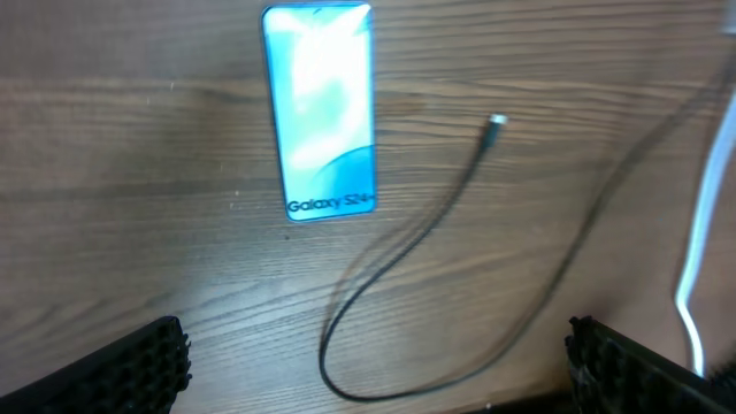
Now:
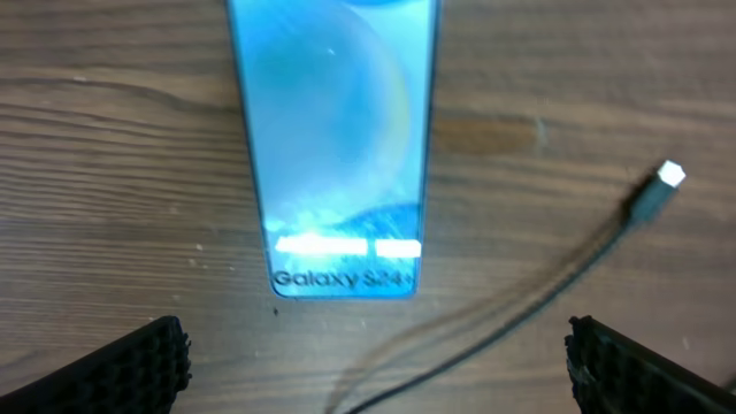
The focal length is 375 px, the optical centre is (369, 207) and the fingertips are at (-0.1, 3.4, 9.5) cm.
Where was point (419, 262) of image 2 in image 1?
[375, 185]
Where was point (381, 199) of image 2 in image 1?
[351, 144]
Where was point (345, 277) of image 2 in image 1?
[333, 201]
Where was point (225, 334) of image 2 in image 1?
[251, 262]
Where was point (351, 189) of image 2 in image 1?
[334, 139]
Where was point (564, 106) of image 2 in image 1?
[438, 86]
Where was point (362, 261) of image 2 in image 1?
[343, 188]
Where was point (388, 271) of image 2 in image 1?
[358, 193]
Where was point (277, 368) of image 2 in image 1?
[289, 288]
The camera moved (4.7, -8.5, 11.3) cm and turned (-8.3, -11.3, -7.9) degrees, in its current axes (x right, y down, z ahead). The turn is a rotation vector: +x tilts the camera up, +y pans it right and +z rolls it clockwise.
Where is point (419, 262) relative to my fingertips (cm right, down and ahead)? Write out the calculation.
In image 1: (375, 185)
Lens distortion: small
With the camera's turn undone = (375, 185) rotated by (8.3, 11.3, 7.9) degrees = (458, 135)
Parallax in y = 135 - 262 = -127 px
Pixels from centre = 135 - 207 = -72 px
Depth = (focal length * move down - pixels from centre * move ahead) / parallax = (375 * (-8.5) - (-72) * 11.3) / (-127) = (-3187.5 - (-813.6)) / (-127) = -2373.9 / (-127) = 18.7 cm
Right of the camera = (x - centre x) * depth / focal length = (419 - 369) * 18.7 / 375 = 2.5 cm
Down from the camera = (y - centre y) * depth / focal length = (262 - 207) * 18.7 / 375 = 2.7 cm
Offset = (right, down, depth) - fingertips = (2.5, 2.7, 18.7) - (-0.1, 3.4, 9.5) = (2.6, -0.7, 9.2) cm
Between the fingers? no
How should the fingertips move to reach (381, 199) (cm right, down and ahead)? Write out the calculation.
In image 1: (351, 144)
Lens distortion: small
With the camera's turn undone = (351, 144) rotated by (8.3, 11.3, 7.9) degrees = (439, 88)
Parallax in y = 88 - 199 = -111 px
Pixels from centre = 88 - 207 = -119 px
Depth = (focal length * move down - pixels from centre * move ahead) / parallax = (375 * (-8.5) - (-119) * 11.3) / (-111) = (-3187.5 - (-1344.7)) / (-111) = -1842.8 / (-111) = 16.6 cm
Right of the camera = (x - centre x) * depth / focal length = (381 - 369) * 16.6 / 375 = 0.5 cm
Down from the camera = (y - centre y) * depth / focal length = (199 - 207) * 16.6 / 375 = -0.4 cm
Offset = (right, down, depth) - fingertips = (0.5, -0.4, 16.6) - (-0.1, 3.4, 9.5) = (0.6, -3.8, 7.1) cm
Between the fingers? no
